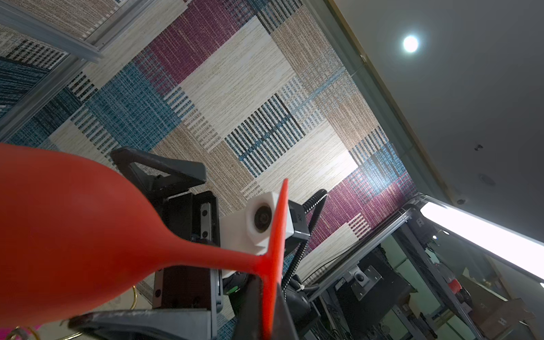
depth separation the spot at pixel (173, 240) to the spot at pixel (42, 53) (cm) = 44.8
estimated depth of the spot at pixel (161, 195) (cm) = 22.2
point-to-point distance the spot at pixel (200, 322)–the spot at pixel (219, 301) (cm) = 3.0
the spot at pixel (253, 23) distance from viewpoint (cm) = 66.6
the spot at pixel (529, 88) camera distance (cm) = 144.2
